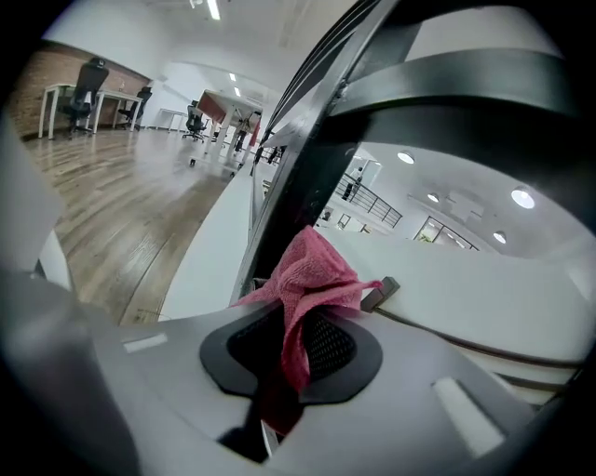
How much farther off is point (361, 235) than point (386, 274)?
0.44 m
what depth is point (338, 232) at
2.12 m
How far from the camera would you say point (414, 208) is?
5.45 m
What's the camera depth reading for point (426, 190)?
4.78 m
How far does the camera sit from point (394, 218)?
5.89 m
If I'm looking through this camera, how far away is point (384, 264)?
1.32 m
